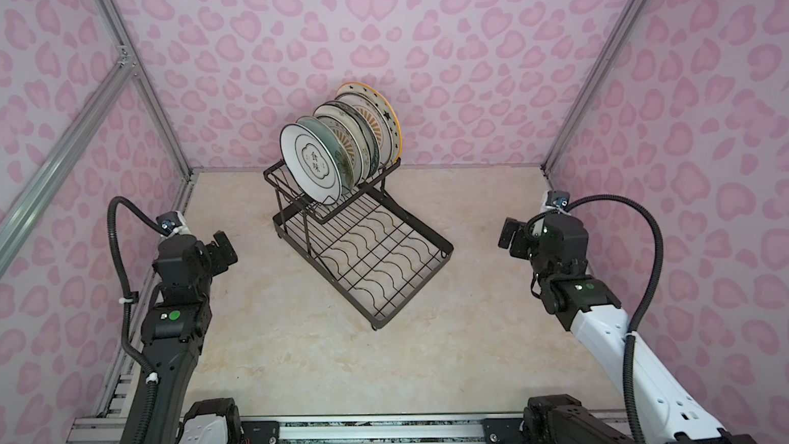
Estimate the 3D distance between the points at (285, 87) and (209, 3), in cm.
26.6
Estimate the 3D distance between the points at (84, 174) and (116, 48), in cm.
32.1
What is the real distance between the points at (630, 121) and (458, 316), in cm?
63.3
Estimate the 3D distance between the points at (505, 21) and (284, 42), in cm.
54.1
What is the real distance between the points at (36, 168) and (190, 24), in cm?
46.7
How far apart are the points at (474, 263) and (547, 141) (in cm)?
49.2
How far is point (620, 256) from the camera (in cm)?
96.3
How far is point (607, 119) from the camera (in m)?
1.004
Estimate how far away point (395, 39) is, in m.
0.950
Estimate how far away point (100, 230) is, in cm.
87.7
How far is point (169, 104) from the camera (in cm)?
107.2
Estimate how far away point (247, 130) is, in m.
1.154
